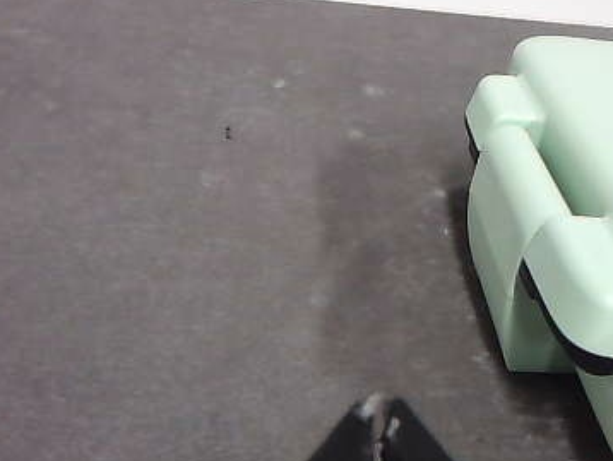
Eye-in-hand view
What is the distance between the surface at <540, 369> and the surface at <317, 424>, measured point to point?
Options: 3.6 inches | 1.8 inches
3.6 inches
Let me know whether the surface at <317, 424> is farther from the camera than 20 inches.
Options: No | Yes
No
How far back from the lens is the surface at <411, 100>?
Options: 5.3 inches | 20.4 inches | 10.4 inches | 40.2 inches
20.4 inches
